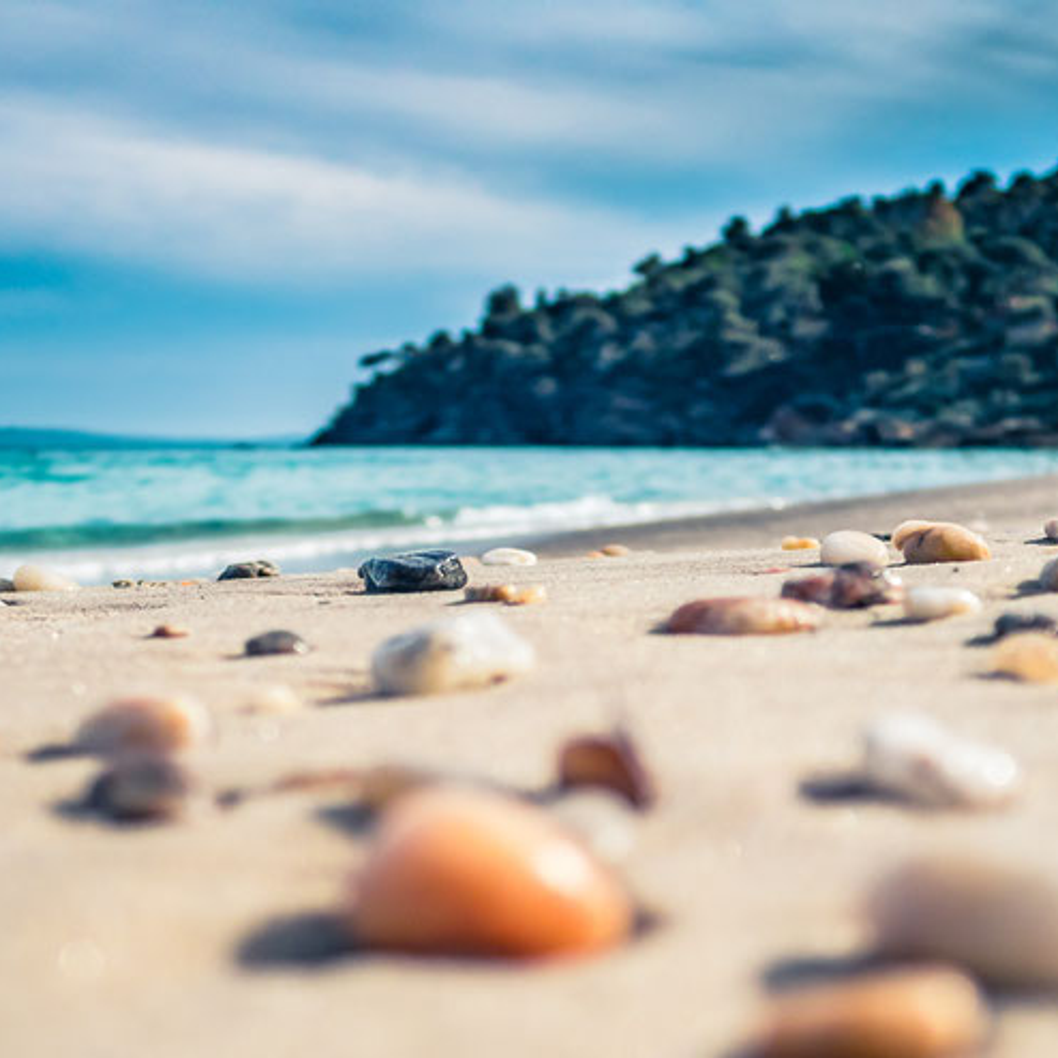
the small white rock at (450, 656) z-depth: 12.1 inches
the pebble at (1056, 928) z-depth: 6.3 inches
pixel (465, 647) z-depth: 12.2 inches
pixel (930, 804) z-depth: 8.4 inches
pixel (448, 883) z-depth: 6.8 inches
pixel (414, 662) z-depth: 12.1 inches
